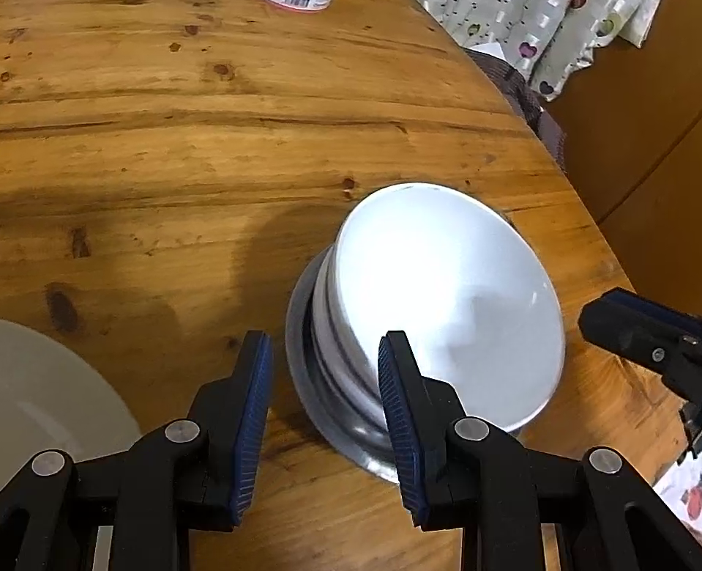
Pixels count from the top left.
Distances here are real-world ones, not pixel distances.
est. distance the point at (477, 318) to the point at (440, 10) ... 75.4 cm
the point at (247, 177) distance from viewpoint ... 26.6 cm
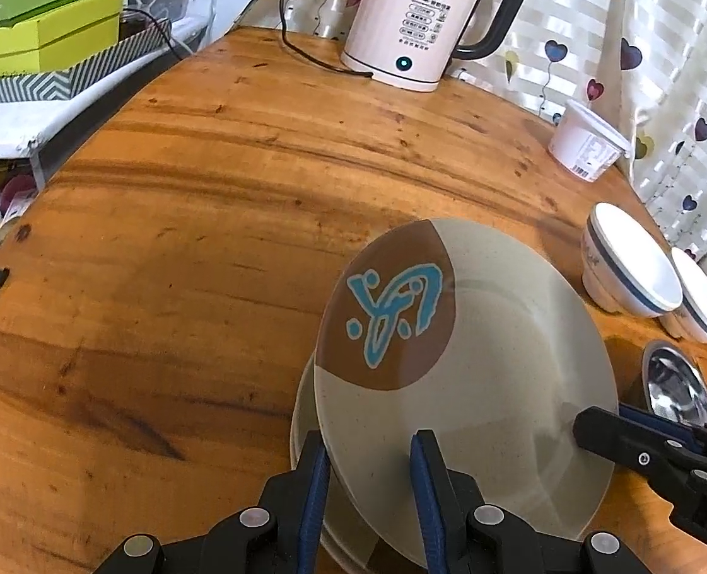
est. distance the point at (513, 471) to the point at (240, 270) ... 17.0 cm
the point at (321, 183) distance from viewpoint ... 27.8 cm
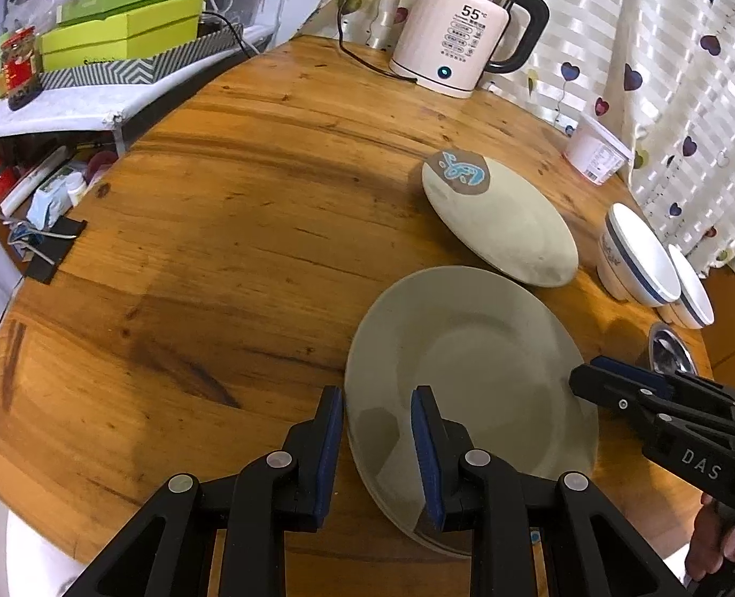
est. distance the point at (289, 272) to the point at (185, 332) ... 6.4 cm
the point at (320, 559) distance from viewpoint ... 10.3 cm
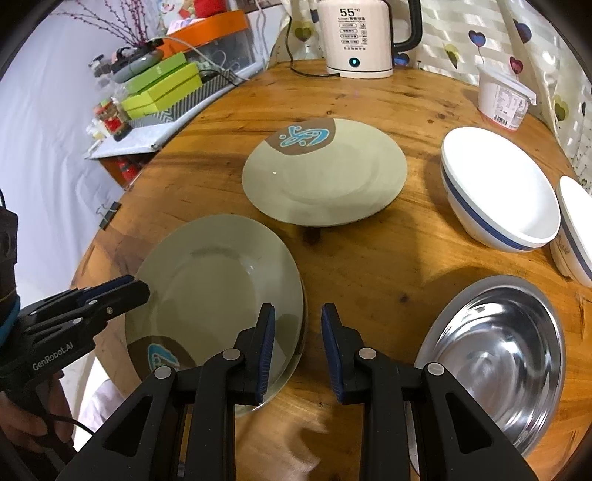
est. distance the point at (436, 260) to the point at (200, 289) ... 17.7 cm
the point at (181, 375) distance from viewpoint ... 6.6 cm
